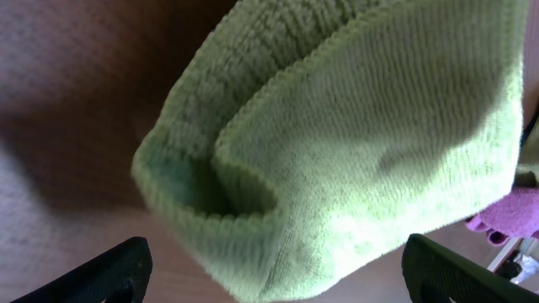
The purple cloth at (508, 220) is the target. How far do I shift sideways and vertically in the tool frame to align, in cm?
31.2 cm to the right, 16.5 cm down
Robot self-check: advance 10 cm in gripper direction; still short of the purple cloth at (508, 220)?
Yep
